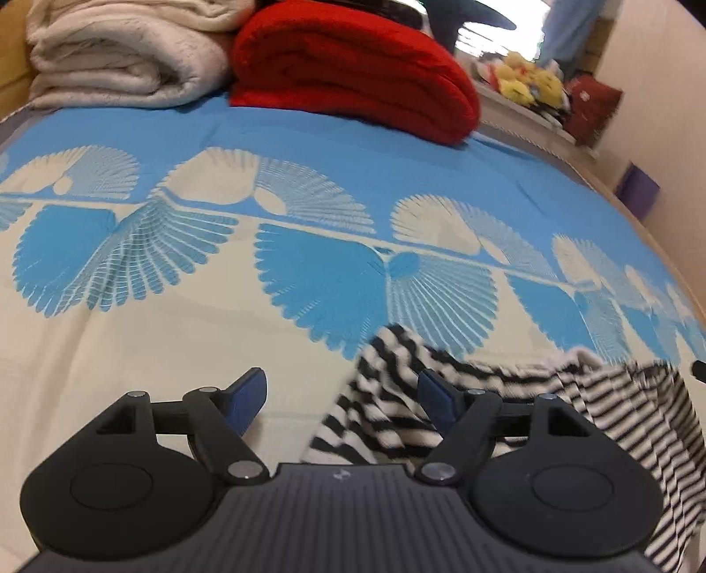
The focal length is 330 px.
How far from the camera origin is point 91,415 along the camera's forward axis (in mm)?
159

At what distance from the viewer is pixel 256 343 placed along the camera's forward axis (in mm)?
238

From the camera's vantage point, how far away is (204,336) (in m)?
0.229

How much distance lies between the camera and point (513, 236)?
0.471 metres

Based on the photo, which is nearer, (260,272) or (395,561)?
(395,561)

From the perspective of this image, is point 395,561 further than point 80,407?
No

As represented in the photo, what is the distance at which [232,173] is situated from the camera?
1.269ft

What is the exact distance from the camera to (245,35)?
1.571 feet

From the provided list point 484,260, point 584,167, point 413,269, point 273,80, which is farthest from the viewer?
point 584,167

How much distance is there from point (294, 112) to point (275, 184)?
328mm

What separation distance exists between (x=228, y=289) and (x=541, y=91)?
157.9 centimetres

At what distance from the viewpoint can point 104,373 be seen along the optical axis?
183 mm

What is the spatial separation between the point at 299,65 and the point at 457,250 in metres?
0.503

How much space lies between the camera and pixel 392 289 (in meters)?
0.314

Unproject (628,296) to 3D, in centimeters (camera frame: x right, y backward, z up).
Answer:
(56.2, -47.4, 0.2)

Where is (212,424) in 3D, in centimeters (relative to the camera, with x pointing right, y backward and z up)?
(-3.5, -7.6, -3.3)
